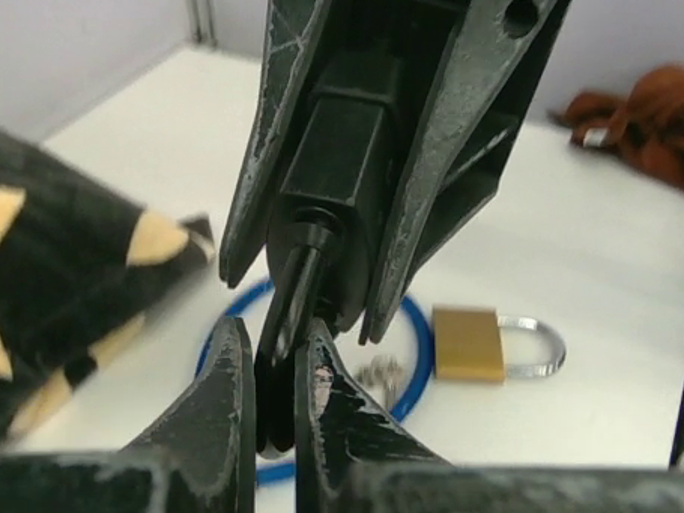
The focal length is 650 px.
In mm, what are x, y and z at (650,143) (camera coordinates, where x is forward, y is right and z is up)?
(694, 317, 117)

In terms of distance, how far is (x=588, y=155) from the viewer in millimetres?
714

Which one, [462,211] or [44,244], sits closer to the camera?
[462,211]

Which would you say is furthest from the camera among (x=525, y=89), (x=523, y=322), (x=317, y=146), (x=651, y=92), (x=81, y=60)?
(x=81, y=60)

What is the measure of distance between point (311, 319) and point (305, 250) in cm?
1.4

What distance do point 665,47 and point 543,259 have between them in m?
0.33

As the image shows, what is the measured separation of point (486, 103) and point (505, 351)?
396 mm

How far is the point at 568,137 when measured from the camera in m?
0.74

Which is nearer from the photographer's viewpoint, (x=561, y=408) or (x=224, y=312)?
(x=561, y=408)

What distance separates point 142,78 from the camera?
2.809 feet

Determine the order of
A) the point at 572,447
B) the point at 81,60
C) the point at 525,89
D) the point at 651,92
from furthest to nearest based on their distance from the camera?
the point at 81,60 > the point at 651,92 > the point at 572,447 > the point at 525,89

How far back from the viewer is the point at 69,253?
1.487ft

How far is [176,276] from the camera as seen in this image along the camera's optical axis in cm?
51.5

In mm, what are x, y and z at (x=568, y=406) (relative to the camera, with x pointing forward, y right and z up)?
(485, 163, -109)

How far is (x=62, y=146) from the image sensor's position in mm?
739

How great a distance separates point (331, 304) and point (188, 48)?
862 mm

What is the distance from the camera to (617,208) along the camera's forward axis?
649 millimetres

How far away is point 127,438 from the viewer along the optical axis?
18.10 inches

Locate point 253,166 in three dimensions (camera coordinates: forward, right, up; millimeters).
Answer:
(153, -21, 21)

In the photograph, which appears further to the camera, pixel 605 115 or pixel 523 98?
pixel 605 115

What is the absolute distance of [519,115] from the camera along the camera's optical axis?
184 mm

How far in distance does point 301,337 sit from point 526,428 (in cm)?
38.6

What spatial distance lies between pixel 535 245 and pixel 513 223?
0.116ft
